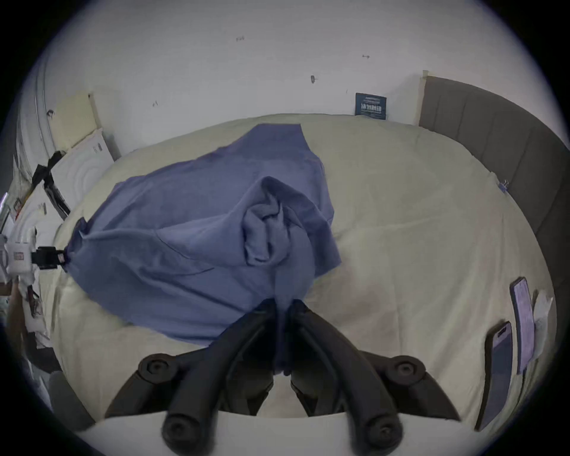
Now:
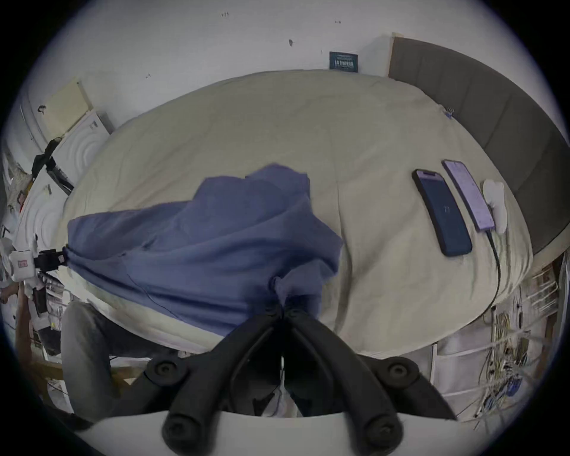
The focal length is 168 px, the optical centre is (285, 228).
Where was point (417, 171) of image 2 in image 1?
[494, 334]
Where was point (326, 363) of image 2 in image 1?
on the gripper
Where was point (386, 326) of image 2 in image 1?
out of view
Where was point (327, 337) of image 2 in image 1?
on the gripper
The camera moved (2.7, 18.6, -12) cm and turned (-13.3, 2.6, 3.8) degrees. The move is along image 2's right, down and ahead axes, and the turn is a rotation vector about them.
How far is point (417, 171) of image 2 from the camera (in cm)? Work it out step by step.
In image 1: (494, 334)
Lens distortion: too large to triangulate
Estimated depth ≈ 21.0 cm
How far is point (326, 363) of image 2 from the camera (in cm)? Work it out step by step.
In image 1: it moves with the camera, so can't triangulate
Estimated depth ≈ 4.9 cm
